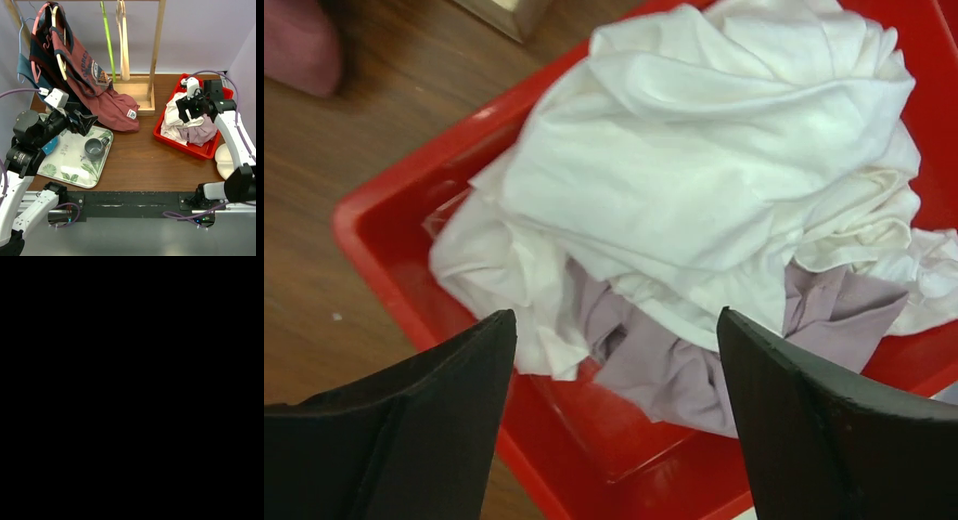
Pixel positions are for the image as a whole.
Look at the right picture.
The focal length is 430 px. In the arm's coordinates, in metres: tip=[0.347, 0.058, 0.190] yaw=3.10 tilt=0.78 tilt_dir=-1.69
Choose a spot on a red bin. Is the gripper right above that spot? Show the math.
Red bin: pixel (406, 207)
Going straight down, the gripper lands at: (604, 281)
Error right in the picture: about -0.119 m
Error up in the picture: about 0.041 m
Picture right, in the arm's axes = (cos(yaw), sin(yaw)) = (cos(3.10), sin(3.10)) = (-0.999, 0.042)
Picture up, in the arm's axes = (-sin(yaw), cos(yaw)) = (-0.042, -0.999)
Move = error right * picture right + error up * picture up = -0.119 * (-0.999, 0.042) + 0.041 * (-0.042, -0.999) = (0.117, -0.046) m
New position = tip + move = (0.347, 0.058) + (0.117, -0.046) = (0.464, 0.012) m
Length of the move = sqrt(0.117^2 + (-0.046)^2) = 0.126 m
Lined up (within 0.02 m)? 0.126 >= 0.02, so no
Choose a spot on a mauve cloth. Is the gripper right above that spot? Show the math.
Mauve cloth: pixel (676, 369)
Going straight down, the gripper lands at: (604, 281)
Error right in the picture: about 0.044 m
Error up in the picture: about -0.056 m
Picture right, in the arm's axes = (cos(yaw), sin(yaw)) = (cos(3.10), sin(3.10)) = (-0.999, 0.042)
Picture up, in the arm's axes = (-sin(yaw), cos(yaw)) = (-0.042, -0.999)
Move = error right * picture right + error up * picture up = 0.044 * (-0.999, 0.042) + (-0.056) * (-0.042, -0.999) = (-0.042, 0.058) m
New position = tip + move = (0.347, 0.058) + (-0.042, 0.058) = (0.305, 0.116) m
Length of the move = sqrt((-0.042)^2 + 0.058^2) = 0.072 m
Lined up (within 0.02 m)? 0.072 >= 0.02, so no
